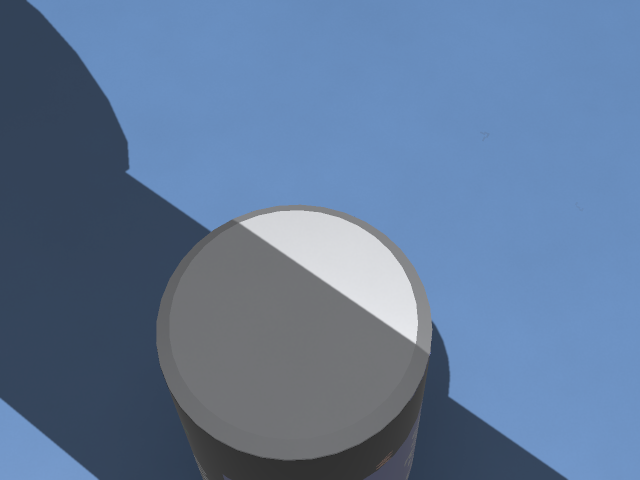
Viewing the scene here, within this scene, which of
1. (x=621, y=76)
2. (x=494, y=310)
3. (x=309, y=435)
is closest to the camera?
(x=309, y=435)

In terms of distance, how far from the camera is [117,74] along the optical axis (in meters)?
0.488

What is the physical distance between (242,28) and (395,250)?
20.0cm

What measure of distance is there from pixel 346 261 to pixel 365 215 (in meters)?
0.133

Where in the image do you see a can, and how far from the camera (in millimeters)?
[297,348], 313 millimeters

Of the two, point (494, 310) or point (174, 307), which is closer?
point (174, 307)

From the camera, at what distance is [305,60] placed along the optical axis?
0.489m

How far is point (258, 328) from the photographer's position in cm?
31.5

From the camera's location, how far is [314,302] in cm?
31.9

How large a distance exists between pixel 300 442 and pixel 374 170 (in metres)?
0.183

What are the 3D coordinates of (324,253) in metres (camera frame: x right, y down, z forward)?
(0.001, 0.004, 0.325)

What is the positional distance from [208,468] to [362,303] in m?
0.073

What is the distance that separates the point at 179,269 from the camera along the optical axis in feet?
1.072

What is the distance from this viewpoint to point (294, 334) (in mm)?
314

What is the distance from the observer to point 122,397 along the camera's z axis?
424 mm

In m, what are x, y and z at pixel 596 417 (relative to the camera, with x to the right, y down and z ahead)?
(0.097, 0.062, 0.417)

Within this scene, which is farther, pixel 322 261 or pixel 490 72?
pixel 490 72

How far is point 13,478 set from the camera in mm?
411
